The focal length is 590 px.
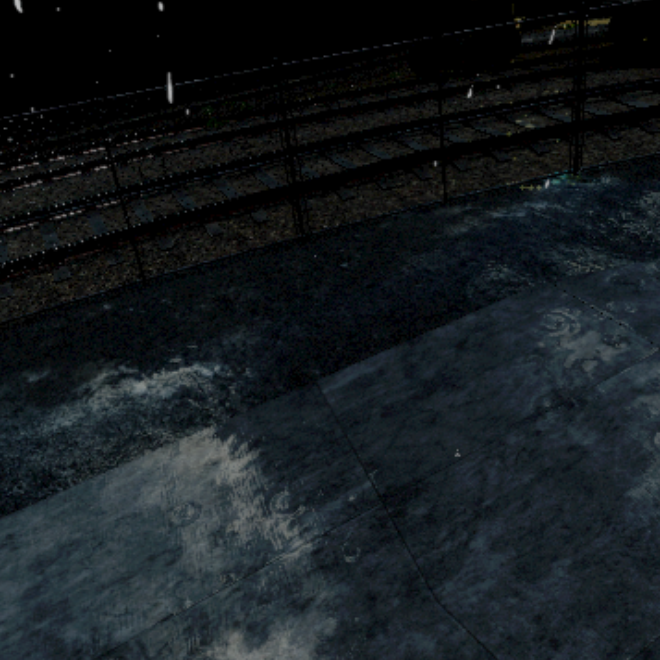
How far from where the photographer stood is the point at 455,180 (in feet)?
27.4

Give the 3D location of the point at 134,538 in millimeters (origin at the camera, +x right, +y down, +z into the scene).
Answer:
(-1107, 1139, 3438)

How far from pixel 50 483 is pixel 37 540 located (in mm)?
805

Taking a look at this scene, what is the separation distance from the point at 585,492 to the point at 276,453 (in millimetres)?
1776

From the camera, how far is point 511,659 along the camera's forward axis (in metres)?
2.69

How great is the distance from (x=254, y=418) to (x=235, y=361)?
107 centimetres

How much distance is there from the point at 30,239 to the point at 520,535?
25.4 feet

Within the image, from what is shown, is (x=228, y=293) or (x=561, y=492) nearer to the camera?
(x=561, y=492)

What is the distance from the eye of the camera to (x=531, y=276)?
19.7 feet

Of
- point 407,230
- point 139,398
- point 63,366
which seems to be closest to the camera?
point 139,398

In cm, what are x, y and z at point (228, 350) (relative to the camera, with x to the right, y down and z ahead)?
(-93, 15, 532)

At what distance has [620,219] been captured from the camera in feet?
23.0

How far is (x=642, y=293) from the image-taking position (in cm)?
497

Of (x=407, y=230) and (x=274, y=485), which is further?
(x=407, y=230)

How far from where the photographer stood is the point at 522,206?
24.2ft

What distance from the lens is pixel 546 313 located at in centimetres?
488

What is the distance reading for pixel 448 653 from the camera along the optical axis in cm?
273

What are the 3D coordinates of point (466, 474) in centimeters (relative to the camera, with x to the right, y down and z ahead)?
(77, 79, 355)

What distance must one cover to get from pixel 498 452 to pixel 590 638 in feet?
3.65

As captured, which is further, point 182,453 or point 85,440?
point 85,440

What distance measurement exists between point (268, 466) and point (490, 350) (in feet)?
6.18

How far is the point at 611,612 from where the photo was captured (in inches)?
110

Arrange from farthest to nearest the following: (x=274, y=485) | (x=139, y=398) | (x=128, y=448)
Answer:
(x=139, y=398)
(x=128, y=448)
(x=274, y=485)
